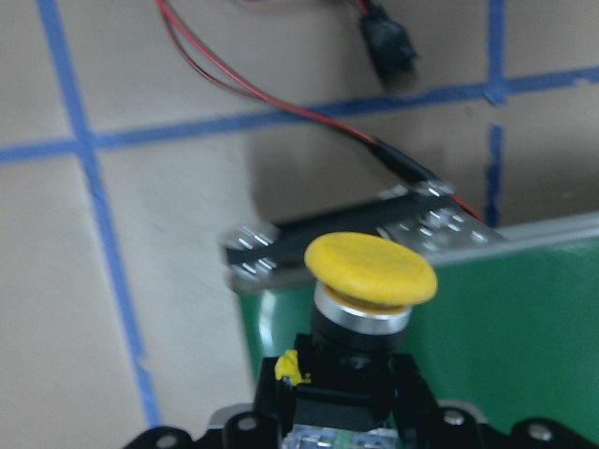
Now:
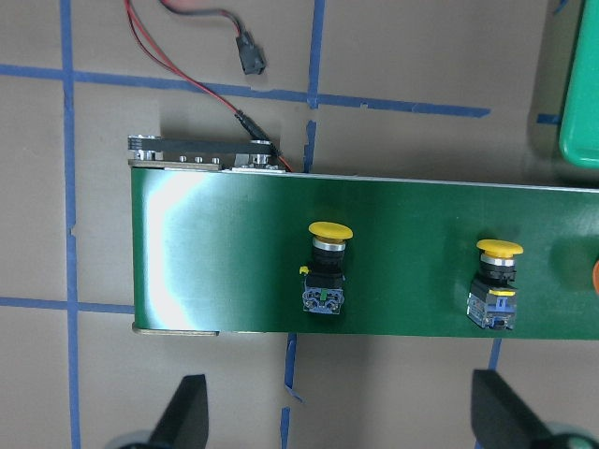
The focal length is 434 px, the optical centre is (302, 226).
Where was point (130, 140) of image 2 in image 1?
[234, 259]
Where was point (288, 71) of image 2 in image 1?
[451, 52]
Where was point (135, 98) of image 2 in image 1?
[201, 156]
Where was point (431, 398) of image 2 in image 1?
out of view
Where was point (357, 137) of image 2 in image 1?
[573, 137]
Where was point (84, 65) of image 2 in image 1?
[106, 119]
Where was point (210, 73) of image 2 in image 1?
[318, 86]
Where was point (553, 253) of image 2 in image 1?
out of view
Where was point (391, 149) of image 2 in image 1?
out of view
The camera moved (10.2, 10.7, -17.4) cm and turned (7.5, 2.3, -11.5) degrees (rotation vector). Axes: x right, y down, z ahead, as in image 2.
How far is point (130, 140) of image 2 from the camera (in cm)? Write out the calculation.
Match in image 1: (234, 259)
Lens distortion: small
Without the rotation = (234, 259) rotated by (-7.5, -2.3, 11.5) degrees = (204, 301)
Disparity in y = 301 - 140 = 161 px
Pixels from centre = 301 - 226 = 75 px
Depth = (focal length · move down - pixels from centre · move ahead) / disparity = (434 · 10.7 - 75 · (-17.4)) / 161 = (4643.8 - (-1305)) / 161 = 5948.8 / 161 = 36.9 cm
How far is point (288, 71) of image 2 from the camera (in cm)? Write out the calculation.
Match in image 1: (451, 52)
Lens distortion: small
Without the rotation = (451, 52) rotated by (-7.5, -2.3, 11.5) degrees = (451, 146)
Disparity in x = 451 - 288 = 163 px
Pixels from centre = 451 - 302 = 149 px
Depth = (focal length · move right - pixels from centre · move ahead) / disparity = (434 · 10.2 - 149 · (-17.4)) / 163 = (4426.8 - (-2592.6)) / 163 = 7019.4 / 163 = 43.1 cm
